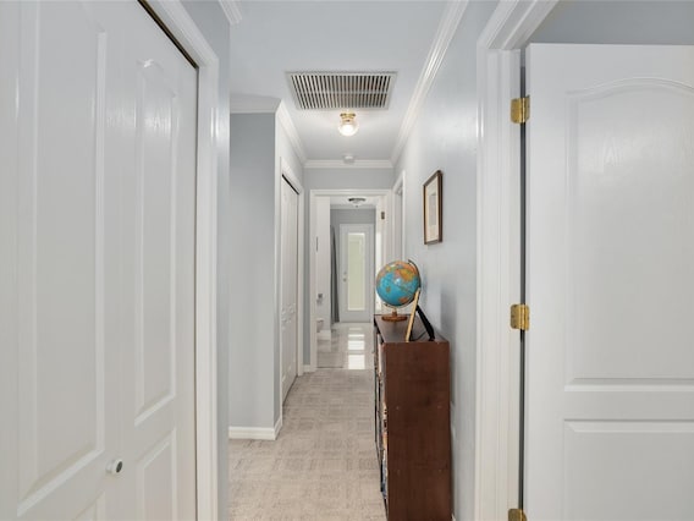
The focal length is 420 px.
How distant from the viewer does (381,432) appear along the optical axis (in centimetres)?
234

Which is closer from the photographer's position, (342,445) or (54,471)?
(54,471)

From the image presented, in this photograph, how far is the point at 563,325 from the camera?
1.40m

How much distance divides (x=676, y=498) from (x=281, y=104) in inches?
120

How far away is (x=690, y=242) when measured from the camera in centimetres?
133

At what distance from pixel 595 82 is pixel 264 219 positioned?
2.30 meters

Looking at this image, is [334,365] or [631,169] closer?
[631,169]

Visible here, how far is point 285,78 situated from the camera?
265 cm

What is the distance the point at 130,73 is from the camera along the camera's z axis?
110 centimetres

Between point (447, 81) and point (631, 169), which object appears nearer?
point (631, 169)

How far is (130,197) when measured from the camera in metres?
1.11

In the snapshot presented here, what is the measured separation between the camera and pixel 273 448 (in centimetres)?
299

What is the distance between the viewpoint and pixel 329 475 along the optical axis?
259 cm

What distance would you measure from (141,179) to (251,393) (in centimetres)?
235

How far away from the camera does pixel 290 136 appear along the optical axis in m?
3.74

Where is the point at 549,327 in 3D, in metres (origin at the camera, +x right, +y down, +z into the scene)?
(0.68, 0.22, 1.40)

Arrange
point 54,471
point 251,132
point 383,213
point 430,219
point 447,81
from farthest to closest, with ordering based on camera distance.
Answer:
point 383,213
point 251,132
point 430,219
point 447,81
point 54,471

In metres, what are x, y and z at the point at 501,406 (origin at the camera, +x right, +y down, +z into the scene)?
(0.56, 0.53, 1.52)

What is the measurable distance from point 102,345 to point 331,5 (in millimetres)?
1702

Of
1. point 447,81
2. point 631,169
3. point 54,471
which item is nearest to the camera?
point 54,471

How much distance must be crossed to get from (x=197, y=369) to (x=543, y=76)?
62.5 inches

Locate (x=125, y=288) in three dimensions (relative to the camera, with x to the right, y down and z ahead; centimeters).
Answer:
(-58, 7, 109)

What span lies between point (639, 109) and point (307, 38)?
156cm
